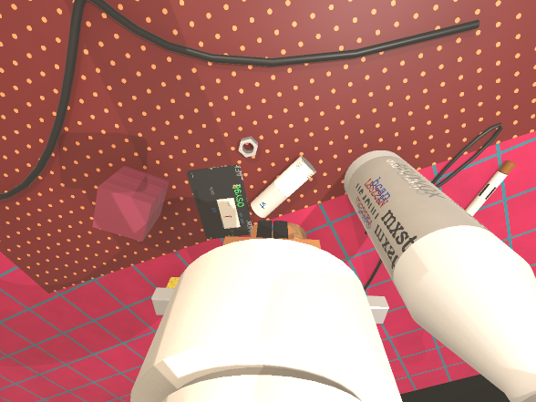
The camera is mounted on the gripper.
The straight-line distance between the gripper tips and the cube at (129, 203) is 14.2cm.
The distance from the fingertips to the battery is 9.6cm.
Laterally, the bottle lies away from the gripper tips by 8.8cm right.
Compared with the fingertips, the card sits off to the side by 5.6cm left.
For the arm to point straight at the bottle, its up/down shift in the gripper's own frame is 0.1cm down.
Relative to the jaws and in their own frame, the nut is 2.8cm left, 0.7cm up and 10.8cm forward.
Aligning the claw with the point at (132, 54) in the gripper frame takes 11.5cm left and 8.8cm up.
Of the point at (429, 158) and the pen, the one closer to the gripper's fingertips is the point at (429, 158).
